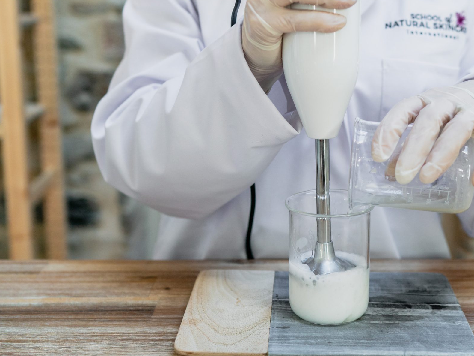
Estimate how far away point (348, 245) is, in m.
0.628
